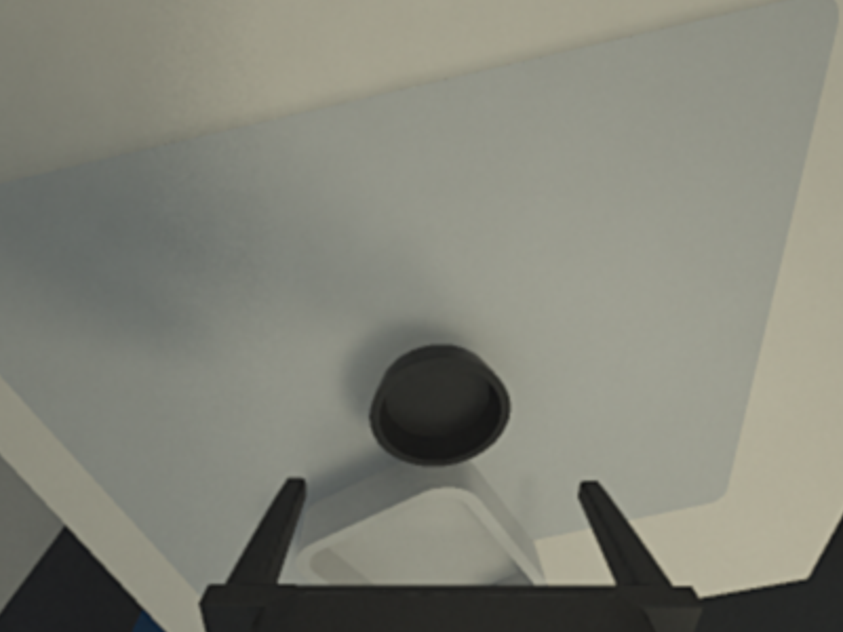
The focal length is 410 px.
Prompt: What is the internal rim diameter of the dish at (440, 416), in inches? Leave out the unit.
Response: 2.4

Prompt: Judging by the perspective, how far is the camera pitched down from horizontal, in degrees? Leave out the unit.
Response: 61

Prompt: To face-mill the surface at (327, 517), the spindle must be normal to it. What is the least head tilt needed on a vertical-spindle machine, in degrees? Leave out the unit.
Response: 90

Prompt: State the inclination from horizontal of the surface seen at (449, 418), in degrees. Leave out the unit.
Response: 0

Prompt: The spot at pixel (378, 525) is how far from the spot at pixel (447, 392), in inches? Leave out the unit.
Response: 4.2

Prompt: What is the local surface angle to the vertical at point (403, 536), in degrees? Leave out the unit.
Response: 90

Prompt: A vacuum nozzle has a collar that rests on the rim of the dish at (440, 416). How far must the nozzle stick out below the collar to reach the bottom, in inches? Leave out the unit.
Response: 0.6

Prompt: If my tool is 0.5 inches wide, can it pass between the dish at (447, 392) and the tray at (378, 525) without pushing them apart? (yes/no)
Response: No.

